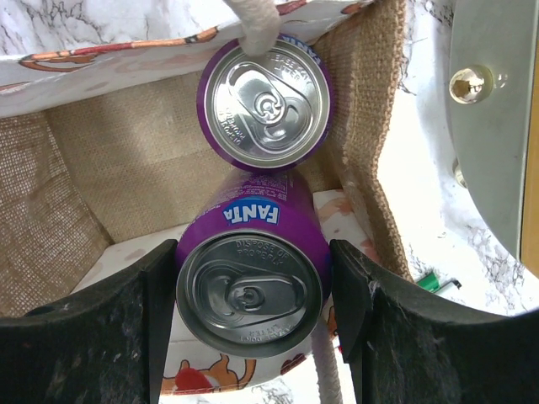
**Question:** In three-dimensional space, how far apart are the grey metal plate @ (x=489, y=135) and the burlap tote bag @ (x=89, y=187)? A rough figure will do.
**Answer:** 29 cm

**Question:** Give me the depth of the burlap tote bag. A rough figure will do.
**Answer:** 27 cm

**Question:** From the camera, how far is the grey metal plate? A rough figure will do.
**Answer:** 20 cm

